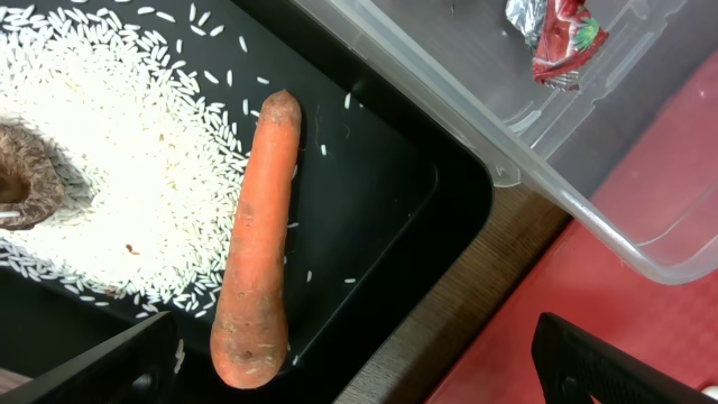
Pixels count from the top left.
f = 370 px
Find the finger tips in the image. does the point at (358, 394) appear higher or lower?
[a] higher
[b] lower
b
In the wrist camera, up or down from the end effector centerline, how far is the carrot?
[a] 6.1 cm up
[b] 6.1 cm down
b
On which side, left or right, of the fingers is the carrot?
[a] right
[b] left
b
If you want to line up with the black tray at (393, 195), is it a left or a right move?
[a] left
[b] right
b
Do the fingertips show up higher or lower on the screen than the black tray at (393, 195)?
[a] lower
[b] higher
a
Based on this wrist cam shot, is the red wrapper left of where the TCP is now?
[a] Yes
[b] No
b
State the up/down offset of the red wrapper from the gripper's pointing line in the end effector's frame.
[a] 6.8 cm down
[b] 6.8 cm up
b
